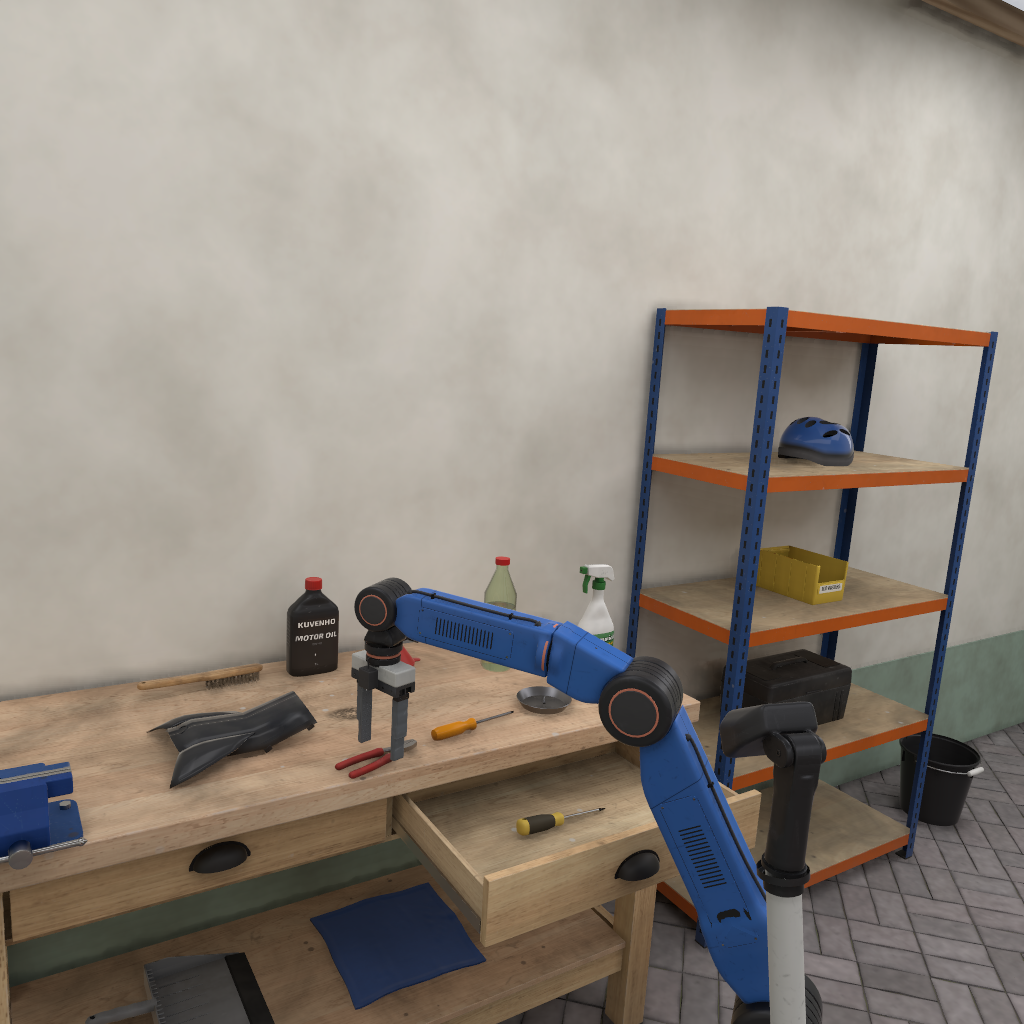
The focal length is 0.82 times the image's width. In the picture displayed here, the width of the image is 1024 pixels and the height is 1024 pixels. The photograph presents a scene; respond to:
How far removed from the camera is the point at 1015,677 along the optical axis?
13.284 feet

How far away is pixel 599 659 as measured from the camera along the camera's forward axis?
1362mm

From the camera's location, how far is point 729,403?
2.701m

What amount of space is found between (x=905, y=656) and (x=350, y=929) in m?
2.540

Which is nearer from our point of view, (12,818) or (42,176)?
(12,818)

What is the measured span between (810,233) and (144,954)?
9.065 ft

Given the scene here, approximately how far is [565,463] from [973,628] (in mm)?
2434

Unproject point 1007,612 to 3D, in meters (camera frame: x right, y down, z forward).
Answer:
(2.288, 0.464, 3.901)

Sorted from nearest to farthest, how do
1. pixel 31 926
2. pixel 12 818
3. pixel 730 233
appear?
pixel 12 818 → pixel 31 926 → pixel 730 233

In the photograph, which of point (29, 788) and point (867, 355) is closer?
point (29, 788)

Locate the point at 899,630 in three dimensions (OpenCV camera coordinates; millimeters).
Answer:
(1587, 485, 3460)

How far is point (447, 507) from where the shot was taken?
2.228 metres

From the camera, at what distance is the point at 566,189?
2.234 metres

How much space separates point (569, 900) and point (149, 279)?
145.8 cm

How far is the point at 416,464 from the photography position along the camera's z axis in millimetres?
2156

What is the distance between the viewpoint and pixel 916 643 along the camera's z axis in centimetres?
354.6

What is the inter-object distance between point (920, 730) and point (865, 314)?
1.438m

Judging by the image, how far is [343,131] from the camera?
1.901 metres

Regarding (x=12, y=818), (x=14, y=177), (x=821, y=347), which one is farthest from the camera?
(x=821, y=347)

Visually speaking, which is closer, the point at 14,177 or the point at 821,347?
the point at 14,177

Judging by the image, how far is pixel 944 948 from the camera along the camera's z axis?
2.494 meters

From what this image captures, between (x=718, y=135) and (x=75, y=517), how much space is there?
2.007 meters

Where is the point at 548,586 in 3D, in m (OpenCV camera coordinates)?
(0.106, 0.217, 2.456)
